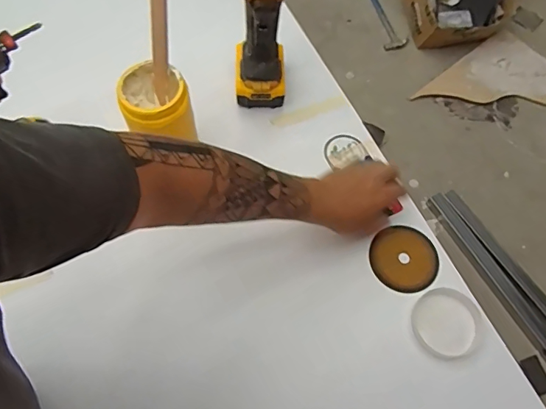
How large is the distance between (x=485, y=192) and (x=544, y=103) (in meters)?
0.54

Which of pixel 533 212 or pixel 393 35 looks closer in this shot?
pixel 533 212

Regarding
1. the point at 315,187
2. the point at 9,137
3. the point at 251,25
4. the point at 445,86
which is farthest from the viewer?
the point at 445,86

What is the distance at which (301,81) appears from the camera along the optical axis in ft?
2.55

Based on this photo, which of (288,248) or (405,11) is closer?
(288,248)

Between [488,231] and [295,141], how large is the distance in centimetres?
120.1

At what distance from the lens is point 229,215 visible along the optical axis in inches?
18.54

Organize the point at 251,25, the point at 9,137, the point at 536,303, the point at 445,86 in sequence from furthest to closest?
the point at 445,86 > the point at 536,303 > the point at 251,25 > the point at 9,137

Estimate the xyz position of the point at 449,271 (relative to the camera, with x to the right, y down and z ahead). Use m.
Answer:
(0.257, 0.097, 0.662)

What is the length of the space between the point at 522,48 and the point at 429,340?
1.84 metres

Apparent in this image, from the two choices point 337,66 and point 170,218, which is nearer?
point 170,218

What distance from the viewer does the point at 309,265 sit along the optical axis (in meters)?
0.65

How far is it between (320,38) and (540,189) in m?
1.08

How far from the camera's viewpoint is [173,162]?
1.300ft

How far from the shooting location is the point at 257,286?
2.117ft

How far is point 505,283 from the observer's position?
1.58 meters

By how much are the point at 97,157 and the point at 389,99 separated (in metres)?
1.71

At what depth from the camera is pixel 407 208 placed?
68.7 centimetres

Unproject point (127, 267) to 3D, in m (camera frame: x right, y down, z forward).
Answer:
(-0.203, 0.088, 0.637)

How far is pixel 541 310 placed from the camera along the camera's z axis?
1.55m

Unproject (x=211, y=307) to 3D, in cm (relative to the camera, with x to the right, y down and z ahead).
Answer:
(-8.7, 14.4, 63.8)

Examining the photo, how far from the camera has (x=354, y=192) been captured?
1.912 ft

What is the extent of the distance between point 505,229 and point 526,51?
863 millimetres
